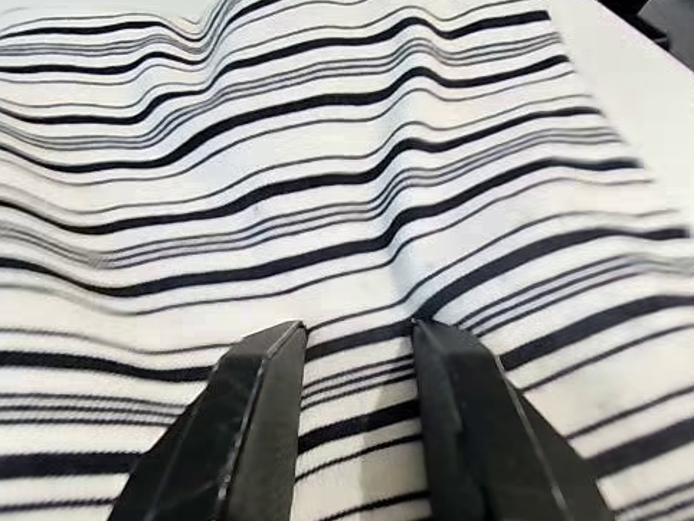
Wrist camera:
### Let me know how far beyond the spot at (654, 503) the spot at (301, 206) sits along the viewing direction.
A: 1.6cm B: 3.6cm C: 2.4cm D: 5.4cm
D

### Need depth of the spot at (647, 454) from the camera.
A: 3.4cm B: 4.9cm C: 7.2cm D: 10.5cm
C

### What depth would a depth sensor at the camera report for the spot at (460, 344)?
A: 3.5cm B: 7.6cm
B

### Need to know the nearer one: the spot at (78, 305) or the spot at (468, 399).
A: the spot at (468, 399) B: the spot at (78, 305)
A

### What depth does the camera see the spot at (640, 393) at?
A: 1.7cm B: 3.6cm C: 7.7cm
C

